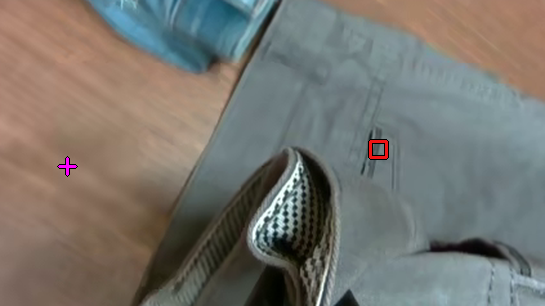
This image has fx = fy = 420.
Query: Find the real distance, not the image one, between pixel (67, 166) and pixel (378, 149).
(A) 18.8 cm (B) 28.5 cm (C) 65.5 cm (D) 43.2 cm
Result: A
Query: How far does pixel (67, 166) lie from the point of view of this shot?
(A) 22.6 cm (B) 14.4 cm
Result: A
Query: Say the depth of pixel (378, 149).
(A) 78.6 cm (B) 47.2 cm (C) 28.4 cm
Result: C
